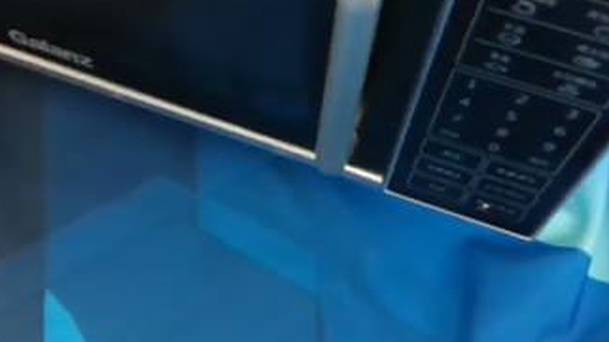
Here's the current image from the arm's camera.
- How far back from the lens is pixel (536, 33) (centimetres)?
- Approximately 29.4 centimetres
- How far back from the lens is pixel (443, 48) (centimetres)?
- Approximately 31.8 centimetres
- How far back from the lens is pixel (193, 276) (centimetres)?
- Approximately 43.5 centimetres
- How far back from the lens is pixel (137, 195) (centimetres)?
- Approximately 45.3 centimetres
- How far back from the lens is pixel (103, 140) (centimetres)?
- Approximately 46.6 centimetres
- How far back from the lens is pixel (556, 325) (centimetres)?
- Approximately 42.7 centimetres
